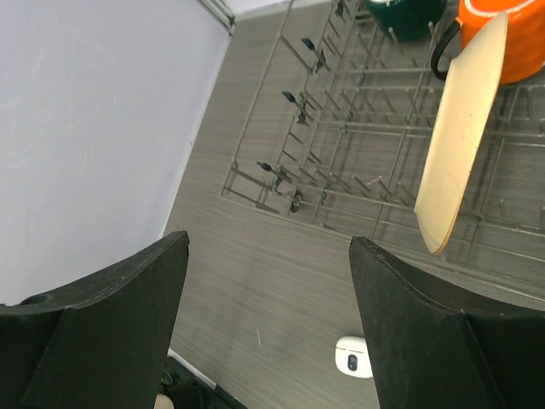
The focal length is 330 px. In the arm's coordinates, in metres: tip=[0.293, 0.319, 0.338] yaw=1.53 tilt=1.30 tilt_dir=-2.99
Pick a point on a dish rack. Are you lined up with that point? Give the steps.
Dish rack: at (371, 125)
Going straight down, the gripper lands at: (429, 298)
Gap right in the image ≈ -0.027 m
Gap up in the image ≈ 0.220 m
Image right, in the arm's axes = (cos(yaw), sin(yaw)) = (cos(1.53), sin(1.53)) = (0.041, 0.999)
Image up, in the arm's axes = (-sin(yaw), cos(yaw)) = (-0.999, 0.041)
Move = gap right * image right + gap up * image up = -0.027 * (0.041, 0.999) + 0.220 * (-0.999, 0.041) = (-0.221, -0.018) m
Goal = tip + move = (0.293, 0.319) + (-0.221, -0.018) = (0.072, 0.301) m
Distance to move = sqrt((-0.221)^2 + (-0.018)^2) = 0.222 m
Lined up (within 0.02 m)? 0.222 >= 0.02, so no
